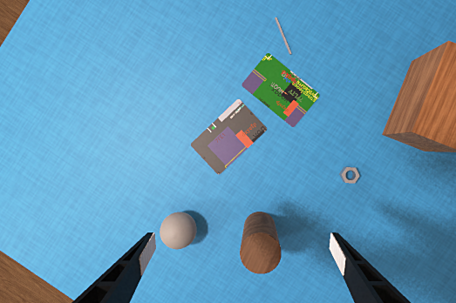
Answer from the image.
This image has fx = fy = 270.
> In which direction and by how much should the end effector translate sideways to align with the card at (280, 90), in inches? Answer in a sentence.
The side-to-side move that centers the gripper on the card at (280, 90) is 1.8 in right.
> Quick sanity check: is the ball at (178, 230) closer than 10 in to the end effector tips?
yes
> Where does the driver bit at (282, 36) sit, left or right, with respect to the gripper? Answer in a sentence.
To reach the driver bit at (282, 36), the hand has to go right.
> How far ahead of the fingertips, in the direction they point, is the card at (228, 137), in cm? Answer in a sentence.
Along the gripper's pointing direction, the card at (228, 137) lies ahead of the fingertips by 19.6 cm.
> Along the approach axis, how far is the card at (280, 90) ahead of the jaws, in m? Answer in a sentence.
The fingertips would come level with the card at (280, 90) after a forward move of 0.208 m.
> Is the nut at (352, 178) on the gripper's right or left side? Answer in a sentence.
Relative to the gripper, the nut at (352, 178) is on the right.
